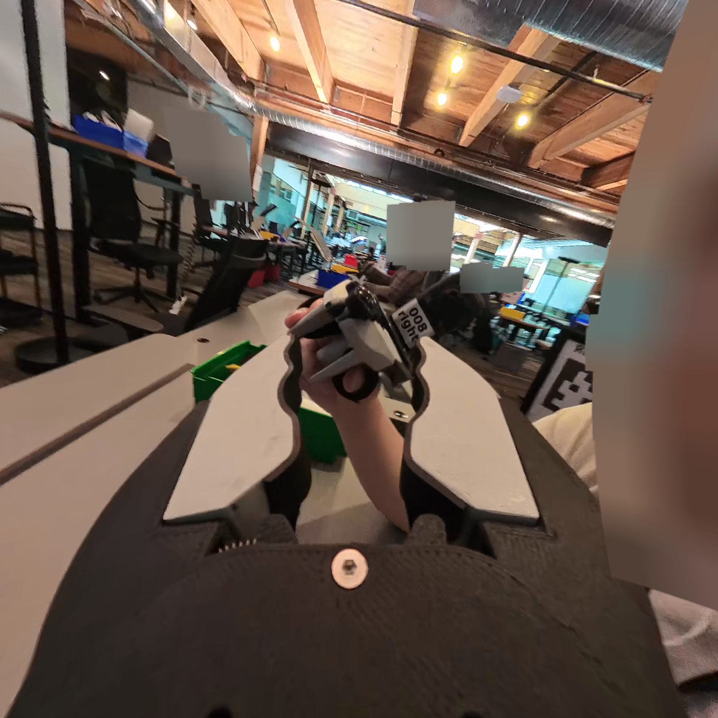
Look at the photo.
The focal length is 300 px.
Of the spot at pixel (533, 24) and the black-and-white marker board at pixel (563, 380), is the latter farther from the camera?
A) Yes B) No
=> B)
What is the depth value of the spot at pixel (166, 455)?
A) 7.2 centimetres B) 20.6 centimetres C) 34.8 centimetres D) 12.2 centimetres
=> A)
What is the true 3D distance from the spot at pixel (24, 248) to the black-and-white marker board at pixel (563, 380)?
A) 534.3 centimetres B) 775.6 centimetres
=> A)
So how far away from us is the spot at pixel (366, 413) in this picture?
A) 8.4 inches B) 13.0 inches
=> B)
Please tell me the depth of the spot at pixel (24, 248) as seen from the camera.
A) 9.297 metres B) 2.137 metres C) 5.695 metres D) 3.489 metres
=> D)
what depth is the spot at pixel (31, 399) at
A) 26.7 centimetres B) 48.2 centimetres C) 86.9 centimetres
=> B)
